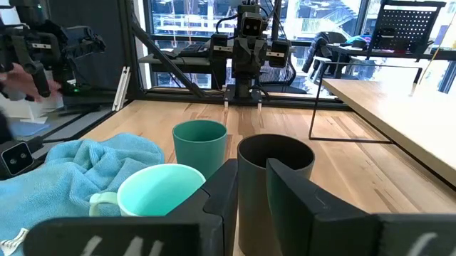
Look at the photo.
Taking the point where the gripper's fingers meet when closed as the origin, give the x, y, z location of the light turquoise mug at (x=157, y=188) in centimeters along the camera axes, x right, y down, z forward.
=> [-9.8, 5.2, 16.2]
